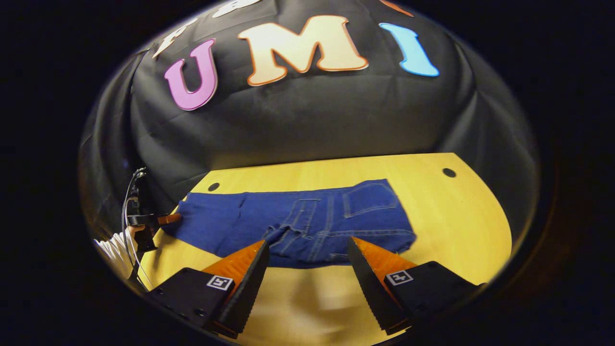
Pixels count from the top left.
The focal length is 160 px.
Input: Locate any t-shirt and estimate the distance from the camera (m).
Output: T-shirt not visible.
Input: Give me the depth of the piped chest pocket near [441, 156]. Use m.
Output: Can't see any piped chest pocket.
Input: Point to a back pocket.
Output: [367, 197]
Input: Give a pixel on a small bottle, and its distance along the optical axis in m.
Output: Not in frame.
